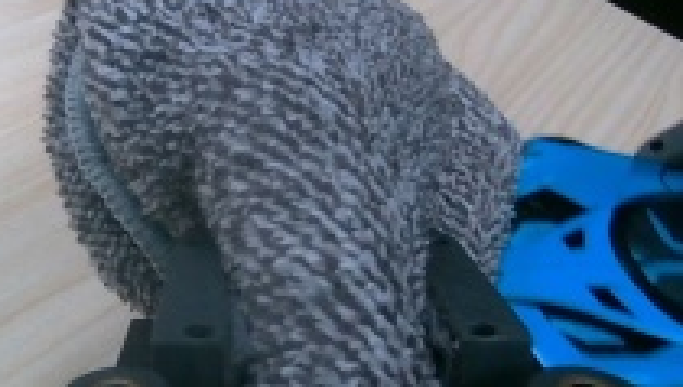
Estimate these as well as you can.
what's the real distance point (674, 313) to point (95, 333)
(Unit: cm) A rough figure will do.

The distance is about 14 centimetres.

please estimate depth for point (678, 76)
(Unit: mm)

Approximately 407 millimetres.

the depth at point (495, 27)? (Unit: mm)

It's roughly 386 millimetres from the lens.

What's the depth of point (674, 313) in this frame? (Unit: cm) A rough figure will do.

Around 13 centimetres.

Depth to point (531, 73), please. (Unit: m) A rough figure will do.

Somewhere near 0.36 metres.

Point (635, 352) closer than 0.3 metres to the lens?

Yes.

